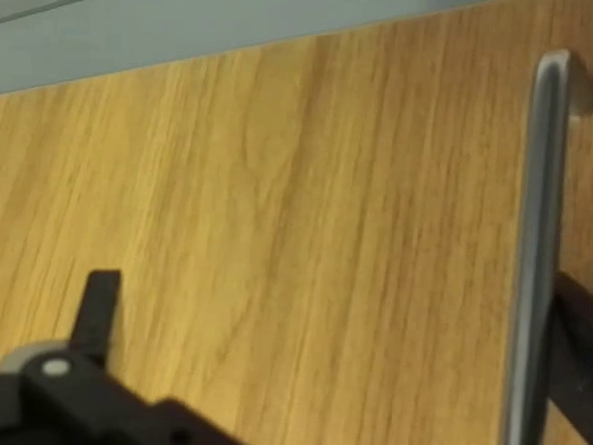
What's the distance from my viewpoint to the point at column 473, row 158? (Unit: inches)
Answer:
8.2
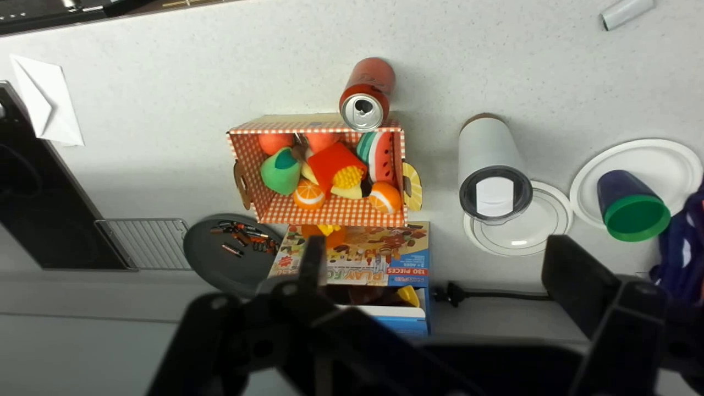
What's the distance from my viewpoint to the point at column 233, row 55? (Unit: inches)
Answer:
25.1
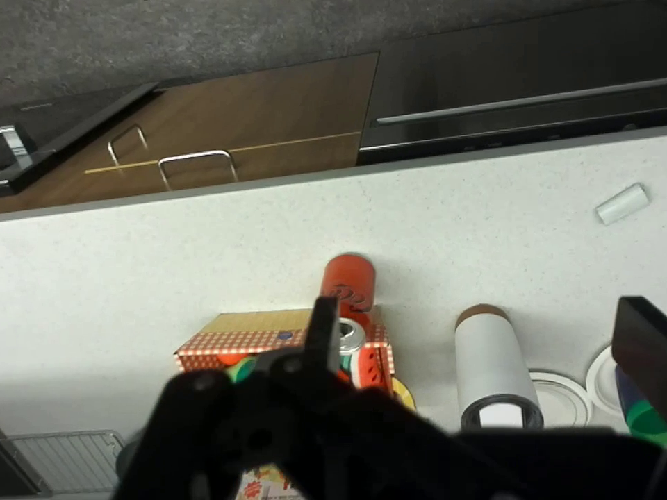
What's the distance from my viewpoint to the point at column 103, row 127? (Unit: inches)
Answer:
44.3
